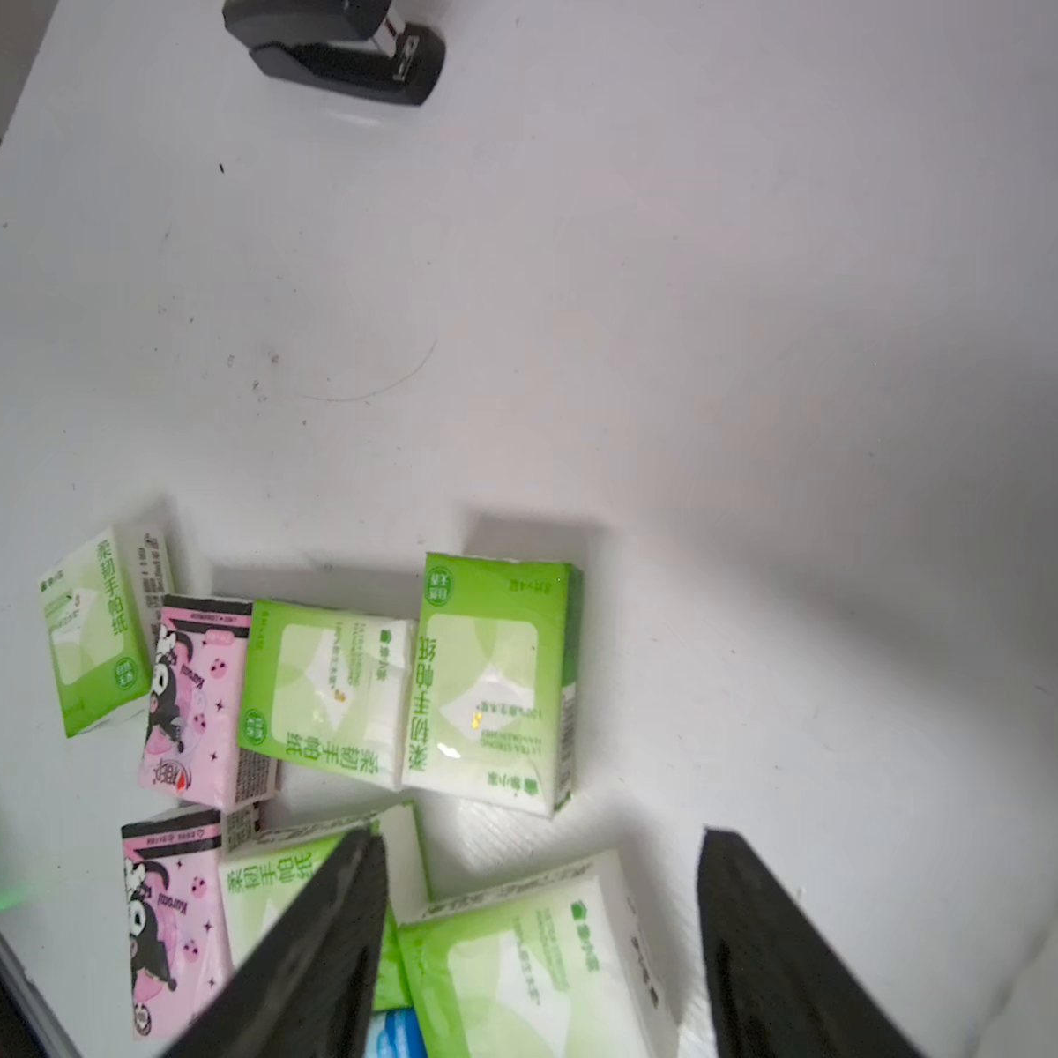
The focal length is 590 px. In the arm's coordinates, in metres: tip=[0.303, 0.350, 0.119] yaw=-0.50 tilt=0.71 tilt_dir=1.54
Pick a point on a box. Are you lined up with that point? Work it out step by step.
Box: at (492, 707)
Spot straight below the gripper: (645, 745)
Error right in the image ≈ -0.042 m
Error up in the image ≈ 0.012 m
Image right, in the arm's axes = (cos(yaw), sin(yaw)) = (cos(-0.50), sin(-0.50)) = (0.878, -0.479)
Image up, in the arm's axes = (-sin(yaw), cos(yaw)) = (0.479, 0.878)
Move = error right · image right + error up · image up = -0.042 · (0.878, -0.479) + 0.012 · (0.479, 0.878) = (-0.031, 0.031) m
Target = tip + move = (0.303, 0.350) + (-0.031, 0.031) = (0.272, 0.381) m
Length of the move = √((-0.031)² + 0.031²) = 0.044 m
Lined up (within 0.02 m)? 0.044 ≥ 0.02, so no
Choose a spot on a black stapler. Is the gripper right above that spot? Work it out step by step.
Black stapler: at (345, 46)
Spot straight below the gripper: (645, 745)
Error right in the image ≈ -0.116 m
Error up in the image ≈ 0.261 m
Image right, in the arm's axes = (cos(yaw), sin(yaw)) = (cos(-0.50), sin(-0.50)) = (0.878, -0.479)
Image up, in the arm's axes = (-sin(yaw), cos(yaw)) = (0.479, 0.878)
Move = error right · image right + error up · image up = -0.116 · (0.878, -0.479) + 0.261 · (0.479, 0.878) = (0.023, 0.285) m
Target = tip + move = (0.303, 0.350) + (0.023, 0.285) = (0.326, 0.635) m
Length of the move = √(0.023² + 0.285²) = 0.286 m
Lined up (within 0.02 m)? 0.286 ≥ 0.02, so no
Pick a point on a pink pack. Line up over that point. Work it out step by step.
Pink pack: at (198, 765)
Spot straight below the gripper: (645, 745)
Error right in the image ≈ -0.164 m
Error up in the image ≈ -0.014 m
Image right, in the arm's axes = (cos(yaw), sin(yaw)) = (cos(-0.50), sin(-0.50)) = (0.878, -0.479)
Image up, in the arm's axes = (-sin(yaw), cos(yaw)) = (0.479, 0.878)
Move = error right · image right + error up · image up = -0.164 · (0.878, -0.479) + (-0.014) · (0.479, 0.878) = (-0.151, 0.066) m
Target = tip + move = (0.303, 0.350) + (-0.151, 0.066) = (0.152, 0.416) m
Length of the move = √((-0.151)² + 0.066²) = 0.165 m
Already lined up (within 0.02 m)? 0.165 ≥ 0.02, so no
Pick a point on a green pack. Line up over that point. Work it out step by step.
Green pack: at (327, 659)
Spot straight below the gripper: (645, 745)
Error right in the image ≈ -0.105 m
Error up in the image ≈ 0.025 m
Image right, in the arm's axes = (cos(yaw), sin(yaw)) = (cos(-0.50), sin(-0.50)) = (0.878, -0.479)
Image up, in the arm's axes = (-sin(yaw), cos(yaw)) = (0.479, 0.878)
Move = error right · image right + error up · image up = -0.105 · (0.878, -0.479) + 0.025 · (0.479, 0.878) = (-0.080, 0.072) m
Target = tip + move = (0.303, 0.350) + (-0.080, 0.072) = (0.223, 0.422) m
Length of the move = √((-0.080)² + 0.072²) = 0.108 m
Already lined up (within 0.02 m)? 0.108 ≥ 0.02, so no
